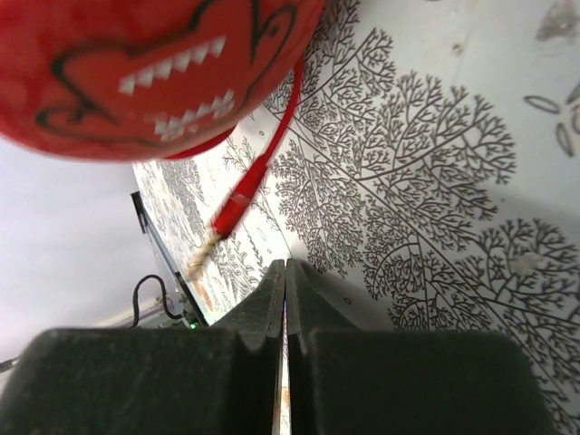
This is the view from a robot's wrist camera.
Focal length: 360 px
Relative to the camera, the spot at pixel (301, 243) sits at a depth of 14.0 cm.
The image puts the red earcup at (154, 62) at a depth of 5.9 cm.
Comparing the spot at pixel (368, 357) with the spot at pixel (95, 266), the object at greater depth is the spot at pixel (95, 266).
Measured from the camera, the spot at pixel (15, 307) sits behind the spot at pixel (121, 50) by 57.3 cm.
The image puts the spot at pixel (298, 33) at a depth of 7.2 cm.
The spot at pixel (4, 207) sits 53.4 cm from the camera.
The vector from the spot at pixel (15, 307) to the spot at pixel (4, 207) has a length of 20.6 cm.
